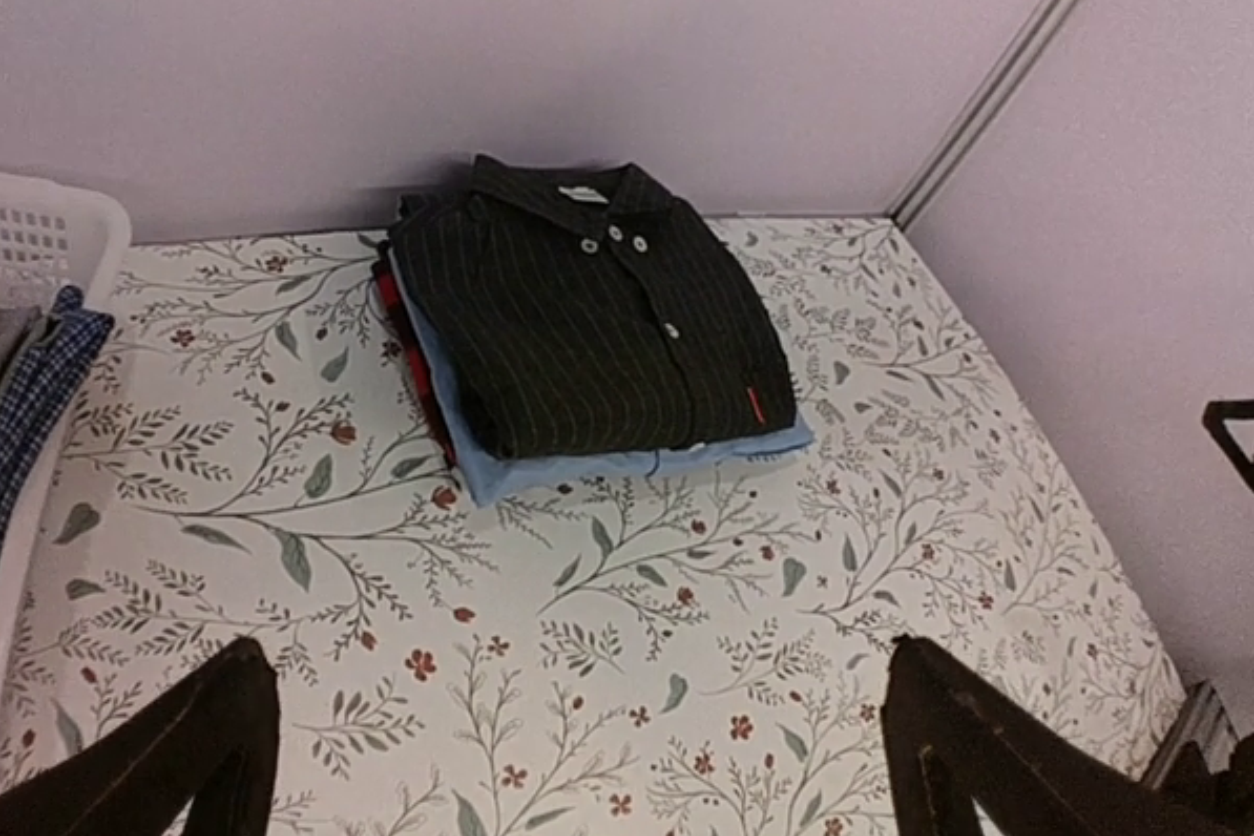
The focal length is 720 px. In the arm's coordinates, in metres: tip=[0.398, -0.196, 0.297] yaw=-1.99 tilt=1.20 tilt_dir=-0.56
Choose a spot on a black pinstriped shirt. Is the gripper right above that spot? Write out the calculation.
Black pinstriped shirt: at (601, 328)
Spot straight below the gripper: (380, 791)
Offset right in the image ≈ 0.086 m
Offset up in the image ≈ 0.262 m
Image right, in the arm's axes = (cos(yaw), sin(yaw)) = (cos(-1.99), sin(-1.99)) = (-0.407, -0.913)
Image up, in the arm's axes = (-sin(yaw), cos(yaw)) = (0.913, -0.407)
Move = offset right * image right + offset up * image up = 0.086 * (-0.407, -0.913) + 0.262 * (0.913, -0.407) = (0.204, -0.185) m
Target = tip + move = (0.398, -0.196) + (0.204, -0.185) = (0.602, -0.381) m
Length of the move = sqrt(0.204^2 + (-0.185)^2) = 0.275 m
Lined up (within 0.02 m)? 0.275 >= 0.02, so no
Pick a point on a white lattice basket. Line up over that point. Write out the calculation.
White lattice basket: at (1, 238)
Spot straight below the gripper: (380, 791)
Offset right in the image ≈ -0.292 m
Offset up in the image ≈ 0.235 m
Image right, in the arm's axes = (cos(yaw), sin(yaw)) = (cos(-1.99), sin(-1.99)) = (-0.407, -0.913)
Image up, in the arm's axes = (-sin(yaw), cos(yaw)) = (0.913, -0.407)
Move = offset right * image right + offset up * image up = -0.292 * (-0.407, -0.913) + 0.235 * (0.913, -0.407) = (0.333, 0.171) m
Target = tip + move = (0.398, -0.196) + (0.333, 0.171) = (0.731, -0.025) m
Length of the move = sqrt(0.333^2 + 0.171^2) = 0.374 m
Lined up to begin with (within 0.02 m)? 0.374 >= 0.02, so no
